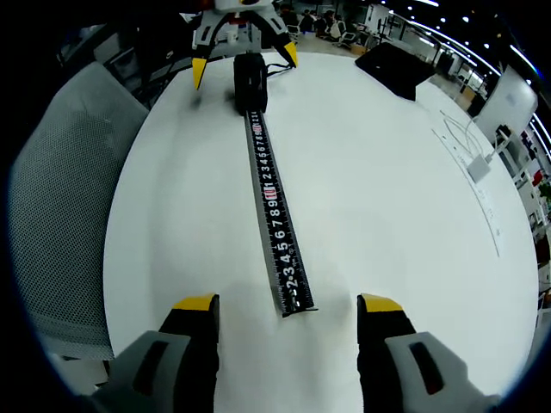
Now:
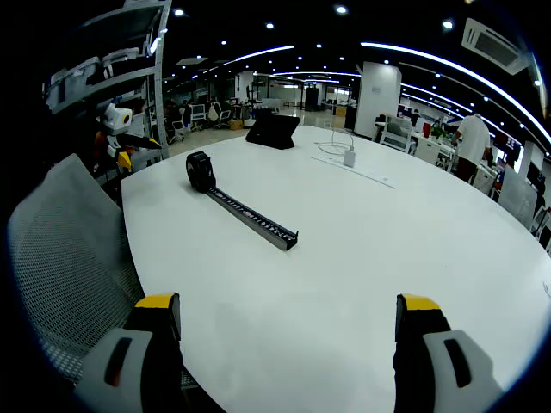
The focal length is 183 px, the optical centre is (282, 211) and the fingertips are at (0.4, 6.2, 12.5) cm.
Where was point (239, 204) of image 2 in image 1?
[270, 148]
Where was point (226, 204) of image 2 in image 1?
[253, 141]
